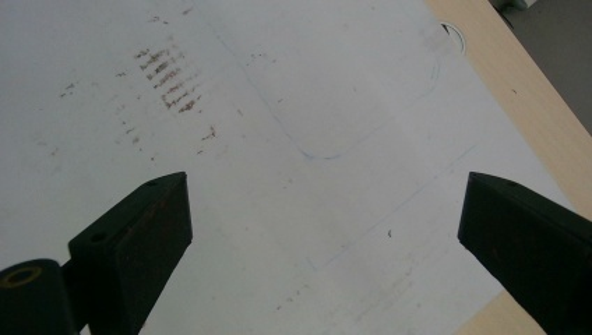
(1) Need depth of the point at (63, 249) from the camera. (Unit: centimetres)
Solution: 25.2
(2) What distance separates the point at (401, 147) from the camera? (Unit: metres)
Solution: 0.296
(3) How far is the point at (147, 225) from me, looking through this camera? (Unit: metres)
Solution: 0.070
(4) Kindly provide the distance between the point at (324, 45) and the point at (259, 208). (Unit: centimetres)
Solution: 17.2
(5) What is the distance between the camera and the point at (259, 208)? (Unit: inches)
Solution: 10.8
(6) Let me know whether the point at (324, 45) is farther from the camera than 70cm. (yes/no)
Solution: no
